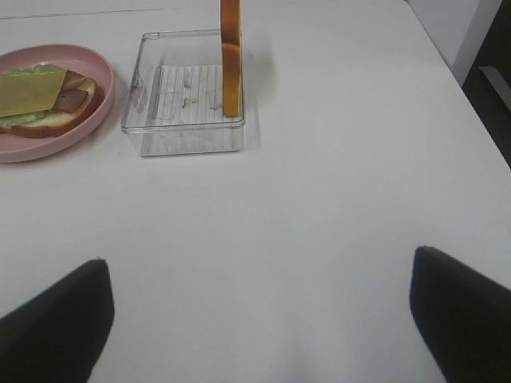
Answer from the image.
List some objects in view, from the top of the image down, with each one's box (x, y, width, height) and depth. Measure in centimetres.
clear plastic basket: [121, 30, 124, 126], 51.0 cm
pink plate: [0, 44, 114, 119], 55.1 cm
sandwich: [0, 64, 101, 74], 47.6 cm

